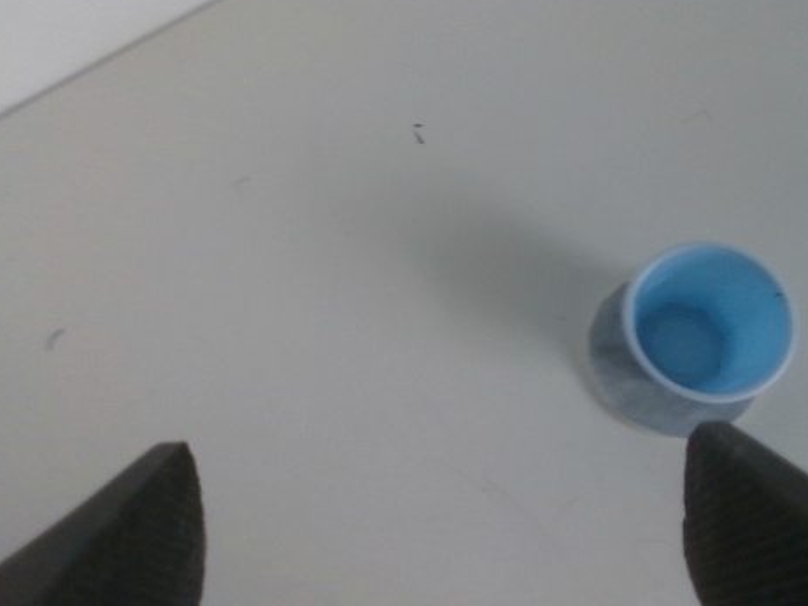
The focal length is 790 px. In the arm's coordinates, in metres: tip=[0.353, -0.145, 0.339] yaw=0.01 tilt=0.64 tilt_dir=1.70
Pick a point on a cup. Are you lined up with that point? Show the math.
Cup: pixel (693, 326)
Spot straight below the gripper: (495, 509)
Gap right in the image ≈ 0.110 m
Gap up in the image ≈ 0.091 m
Image right, in the arm's axes = (cos(yaw), sin(yaw)) = (cos(0.01), sin(0.01)) = (1.000, 0.010)
Image up, in the arm's axes = (-sin(yaw), cos(yaw)) = (-0.010, 1.000)
Move = gap right · image right + gap up · image up = 0.110 · (1.000, 0.010) + 0.091 · (-0.010, 1.000) = (0.109, 0.092) m
Goal = tip + move = (0.353, -0.145) + (0.109, 0.092) = (0.462, -0.053) m
Distance to move = √(0.109² + 0.092²) = 0.143 m
Lined up (within 0.02 m)? 0.143 ≥ 0.02, so no
